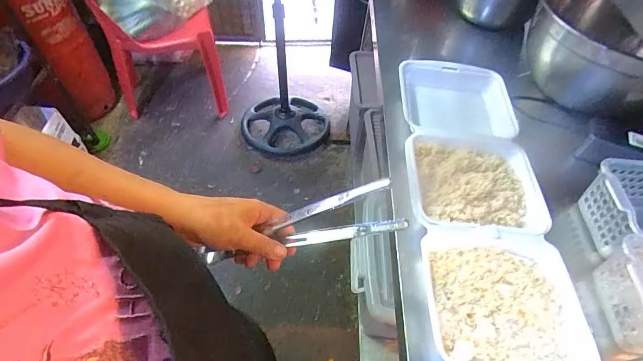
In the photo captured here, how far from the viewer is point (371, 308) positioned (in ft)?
2.640

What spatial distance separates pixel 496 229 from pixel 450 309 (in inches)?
5.15

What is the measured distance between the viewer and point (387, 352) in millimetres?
980

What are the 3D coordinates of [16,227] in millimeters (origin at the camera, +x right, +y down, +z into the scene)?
(-157, 24, 189)

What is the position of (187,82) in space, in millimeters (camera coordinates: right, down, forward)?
(-576, -423, 1582)

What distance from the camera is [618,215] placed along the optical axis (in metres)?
0.480

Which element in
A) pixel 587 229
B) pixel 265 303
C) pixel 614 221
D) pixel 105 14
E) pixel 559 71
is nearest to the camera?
pixel 614 221

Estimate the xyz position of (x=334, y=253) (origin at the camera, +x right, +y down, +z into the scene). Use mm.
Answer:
(45, 246, 1237)

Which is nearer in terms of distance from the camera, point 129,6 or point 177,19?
point 129,6

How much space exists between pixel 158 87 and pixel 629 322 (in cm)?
172.7

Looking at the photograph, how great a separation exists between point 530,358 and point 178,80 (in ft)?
5.216

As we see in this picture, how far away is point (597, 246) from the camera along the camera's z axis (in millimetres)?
520

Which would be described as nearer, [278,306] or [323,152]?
[278,306]

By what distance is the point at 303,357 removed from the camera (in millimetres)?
1097

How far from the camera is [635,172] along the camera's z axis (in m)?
0.522

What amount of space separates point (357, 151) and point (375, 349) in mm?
664

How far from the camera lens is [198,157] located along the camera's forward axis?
166.2 cm

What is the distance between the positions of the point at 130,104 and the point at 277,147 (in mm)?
697

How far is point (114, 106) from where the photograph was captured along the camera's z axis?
1.640 meters

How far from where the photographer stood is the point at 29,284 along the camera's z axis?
174 millimetres

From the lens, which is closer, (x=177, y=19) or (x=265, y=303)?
(x=265, y=303)

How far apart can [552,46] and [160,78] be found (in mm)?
1534

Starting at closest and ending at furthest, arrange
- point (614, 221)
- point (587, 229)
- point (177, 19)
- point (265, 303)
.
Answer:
point (614, 221), point (587, 229), point (265, 303), point (177, 19)
